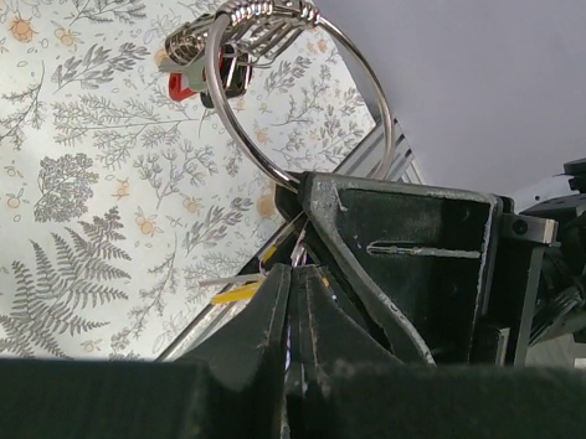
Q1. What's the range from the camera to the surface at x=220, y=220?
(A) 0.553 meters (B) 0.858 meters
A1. A

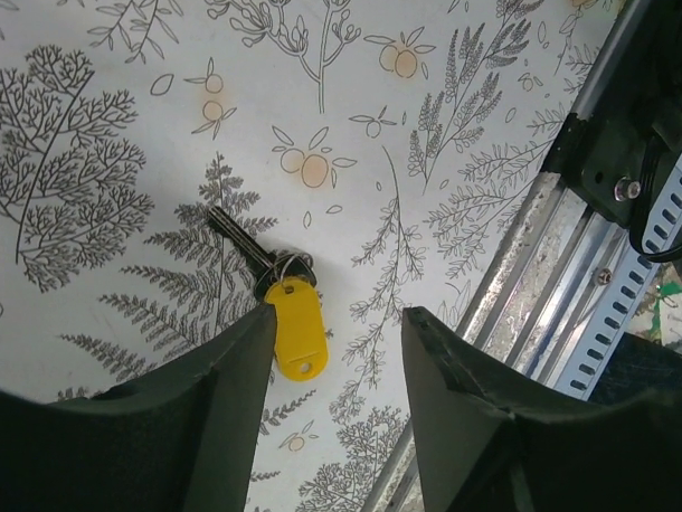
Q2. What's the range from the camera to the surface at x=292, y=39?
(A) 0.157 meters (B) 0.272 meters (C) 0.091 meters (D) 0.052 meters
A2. A

